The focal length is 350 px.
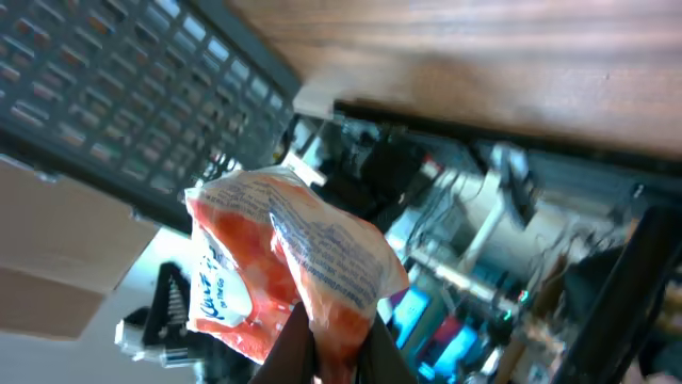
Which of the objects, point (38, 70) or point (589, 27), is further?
point (38, 70)

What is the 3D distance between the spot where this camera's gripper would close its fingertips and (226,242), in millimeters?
37

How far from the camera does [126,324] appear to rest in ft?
1.167

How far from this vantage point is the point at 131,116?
0.391 m

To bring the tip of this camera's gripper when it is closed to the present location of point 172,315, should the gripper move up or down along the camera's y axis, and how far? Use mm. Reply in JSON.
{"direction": "down", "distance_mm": 79}

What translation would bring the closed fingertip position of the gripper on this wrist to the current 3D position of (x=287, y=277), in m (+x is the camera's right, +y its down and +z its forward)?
(-0.014, -0.010, 0.003)

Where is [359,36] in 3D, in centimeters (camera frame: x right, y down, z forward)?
(2.0, -14.2, 31.9)

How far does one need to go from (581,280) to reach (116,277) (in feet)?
4.060

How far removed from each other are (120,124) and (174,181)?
0.294ft

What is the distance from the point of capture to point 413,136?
1.235 feet

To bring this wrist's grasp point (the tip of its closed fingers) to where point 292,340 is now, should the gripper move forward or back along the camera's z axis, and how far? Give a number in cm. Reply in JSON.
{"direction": "back", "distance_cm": 2.6}

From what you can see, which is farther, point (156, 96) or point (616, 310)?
point (156, 96)

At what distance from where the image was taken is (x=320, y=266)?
0.080 m

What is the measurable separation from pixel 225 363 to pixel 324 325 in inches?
12.80

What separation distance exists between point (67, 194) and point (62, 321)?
310 millimetres

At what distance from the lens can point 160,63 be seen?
0.399 meters

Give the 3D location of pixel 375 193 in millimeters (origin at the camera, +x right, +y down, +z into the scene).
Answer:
(43, 3, 391)

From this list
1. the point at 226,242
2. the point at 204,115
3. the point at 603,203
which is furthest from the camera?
the point at 204,115

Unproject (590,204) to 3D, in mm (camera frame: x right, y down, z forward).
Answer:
(221, 12, 300)

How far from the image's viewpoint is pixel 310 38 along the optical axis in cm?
38.2

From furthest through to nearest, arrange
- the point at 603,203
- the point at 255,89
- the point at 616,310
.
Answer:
the point at 255,89
the point at 603,203
the point at 616,310

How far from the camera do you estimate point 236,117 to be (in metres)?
0.475

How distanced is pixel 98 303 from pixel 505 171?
0.931 metres

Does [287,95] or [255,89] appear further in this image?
[287,95]

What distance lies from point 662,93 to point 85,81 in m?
0.476

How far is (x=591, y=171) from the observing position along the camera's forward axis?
0.852ft

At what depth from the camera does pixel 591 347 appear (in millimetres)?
243
